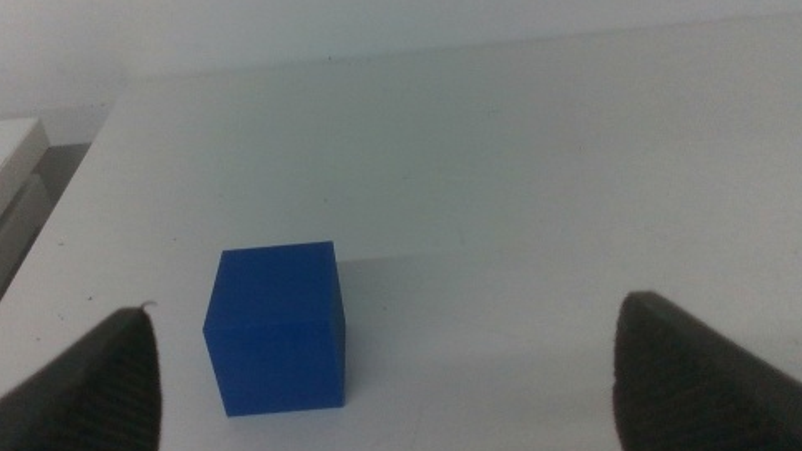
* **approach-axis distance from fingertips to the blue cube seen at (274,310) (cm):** 15
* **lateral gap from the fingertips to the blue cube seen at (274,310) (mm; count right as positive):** -37
